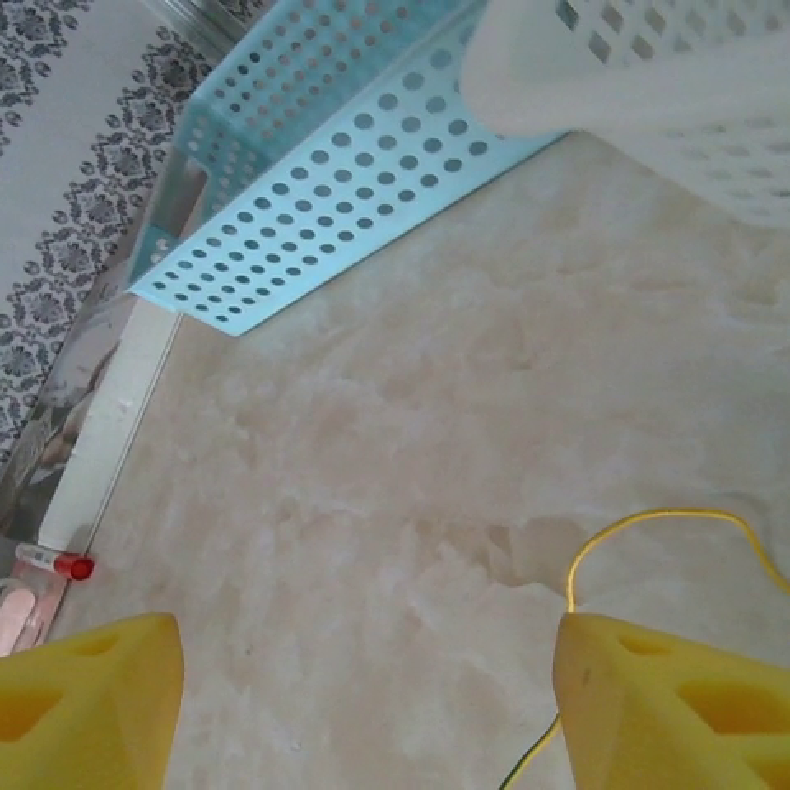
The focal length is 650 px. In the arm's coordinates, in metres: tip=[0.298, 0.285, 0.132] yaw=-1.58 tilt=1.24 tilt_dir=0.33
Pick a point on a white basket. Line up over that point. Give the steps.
White basket: pixel (754, 102)
Where the gripper would land: (705, 748)
Gap right in the picture ≈ 0.075 m
Gap up in the picture ≈ 0.078 m
Picture right, in the arm's axes = (cos(yaw), sin(yaw)) = (cos(-1.58), sin(-1.58)) = (-0.009, -1.000)
Picture up, in the arm's axes = (-sin(yaw), cos(yaw)) = (1.000, -0.009)
Move = gap right × picture right + gap up × picture up = 0.075 × (-0.009, -1.000) + 0.078 × (1.000, -0.009) = (0.077, -0.076) m
Goal = tip + move = (0.298, 0.285) + (0.077, -0.076) = (0.375, 0.209) m
Distance to move = √(0.077² + (-0.076)²) = 0.108 m
Lined up already (within 0.02 m)? 0.108 ≥ 0.02, so no
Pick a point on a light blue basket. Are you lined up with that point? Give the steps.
Light blue basket: pixel (334, 135)
Where the gripper would land: (705, 748)
Gap right in the picture ≈ -0.055 m
Gap up in the picture ≈ 0.253 m
Picture right, in the arm's axes = (cos(yaw), sin(yaw)) = (cos(-1.58), sin(-1.58)) = (-0.009, -1.000)
Picture up, in the arm's axes = (-sin(yaw), cos(yaw)) = (1.000, -0.009)
Move = gap right × picture right + gap up × picture up = -0.055 × (-0.009, -1.000) + 0.253 × (1.000, -0.009) = (0.253, 0.053) m
Goal = tip + move = (0.298, 0.285) + (0.253, 0.053) = (0.551, 0.338) m
Distance to move = √(0.253² + 0.053²) = 0.258 m
Lined up (within 0.02 m)? 0.258 ≥ 0.02, so no
